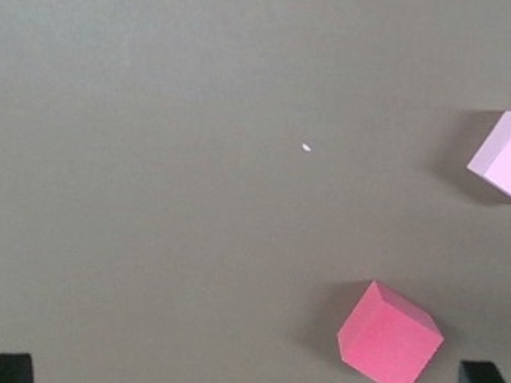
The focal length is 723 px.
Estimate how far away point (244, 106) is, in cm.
63.3
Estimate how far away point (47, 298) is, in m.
0.644
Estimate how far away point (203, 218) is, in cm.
63.8
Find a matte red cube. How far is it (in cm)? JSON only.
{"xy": [389, 339], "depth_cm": 57.9}
